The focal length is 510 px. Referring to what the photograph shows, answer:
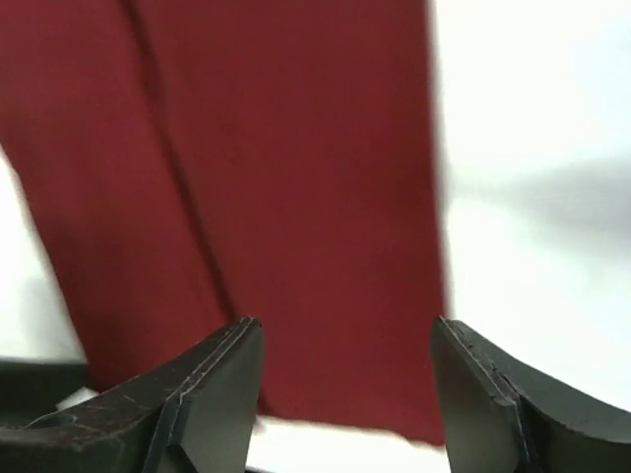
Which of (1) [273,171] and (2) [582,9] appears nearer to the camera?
(2) [582,9]

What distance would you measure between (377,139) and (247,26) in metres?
0.06

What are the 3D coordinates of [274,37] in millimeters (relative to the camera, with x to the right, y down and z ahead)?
(-15, -71, 186)

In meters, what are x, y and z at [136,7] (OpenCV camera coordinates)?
(-0.071, -0.091, 0.209)

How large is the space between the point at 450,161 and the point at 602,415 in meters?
0.13

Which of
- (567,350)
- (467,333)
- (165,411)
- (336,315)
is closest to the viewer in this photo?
(165,411)

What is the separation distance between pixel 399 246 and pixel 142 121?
0.13 m

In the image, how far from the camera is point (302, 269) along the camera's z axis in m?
0.23

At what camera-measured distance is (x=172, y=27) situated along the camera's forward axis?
0.20m

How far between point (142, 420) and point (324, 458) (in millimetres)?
229

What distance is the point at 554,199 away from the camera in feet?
0.57

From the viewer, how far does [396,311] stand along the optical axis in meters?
0.22

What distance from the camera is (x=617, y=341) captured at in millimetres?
184

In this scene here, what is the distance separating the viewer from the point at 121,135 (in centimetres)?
24.4

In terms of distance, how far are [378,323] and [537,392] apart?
0.460 feet

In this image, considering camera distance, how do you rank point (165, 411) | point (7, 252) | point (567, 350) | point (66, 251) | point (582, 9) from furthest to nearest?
1. point (7, 252)
2. point (66, 251)
3. point (567, 350)
4. point (582, 9)
5. point (165, 411)

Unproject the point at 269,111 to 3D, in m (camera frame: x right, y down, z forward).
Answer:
(-0.018, -0.048, 0.200)

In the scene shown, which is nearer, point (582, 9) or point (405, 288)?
point (582, 9)

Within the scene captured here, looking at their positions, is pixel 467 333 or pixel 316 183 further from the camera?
pixel 316 183

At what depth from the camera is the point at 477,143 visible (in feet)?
0.59

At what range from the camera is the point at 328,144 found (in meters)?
0.20

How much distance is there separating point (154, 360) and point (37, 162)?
12.4 cm

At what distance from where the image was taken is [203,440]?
0.297ft
